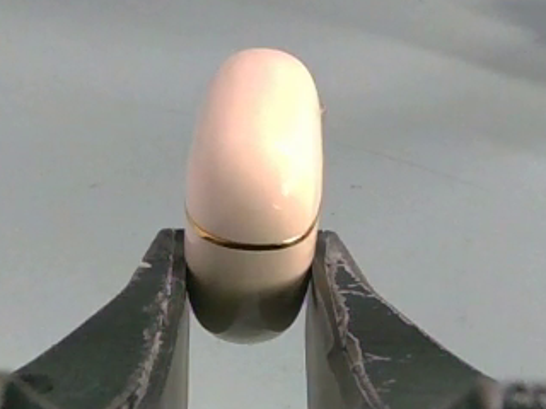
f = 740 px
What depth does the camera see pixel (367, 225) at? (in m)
0.477 meters
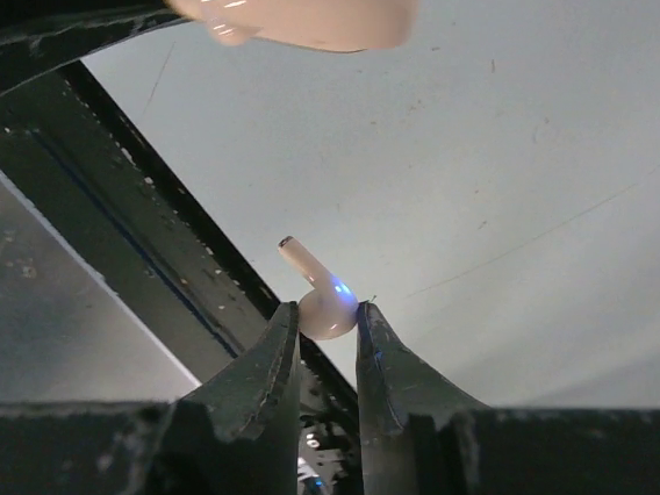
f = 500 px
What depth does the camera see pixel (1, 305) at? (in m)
0.528 meters
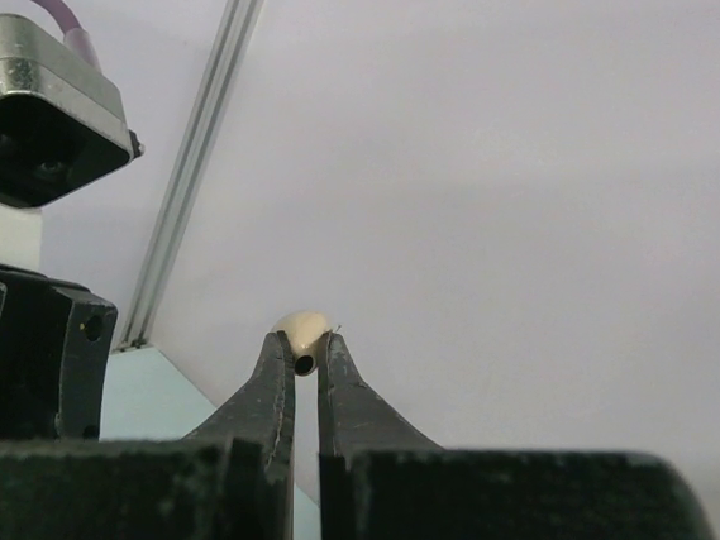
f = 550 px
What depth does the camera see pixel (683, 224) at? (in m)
0.490 meters
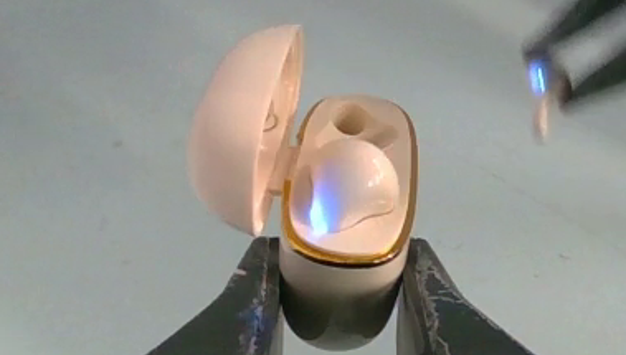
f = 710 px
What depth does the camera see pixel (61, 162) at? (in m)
0.450 meters
